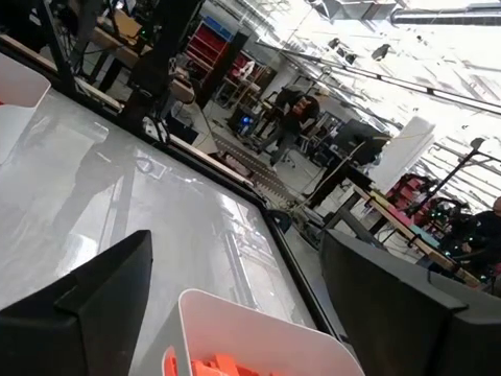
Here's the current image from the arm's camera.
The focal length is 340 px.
**Question:** Given the wrist camera frame, should the end effector be moved up or down to point directly at the orange block at column 225, row 361? Return JSON.
**Answer:** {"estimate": "down"}

**Question:** How far must you still advance to be level with the orange block at column 225, row 361 (meters)? Roughly is fine. Return JSON.
**Answer:** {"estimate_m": 0.13}

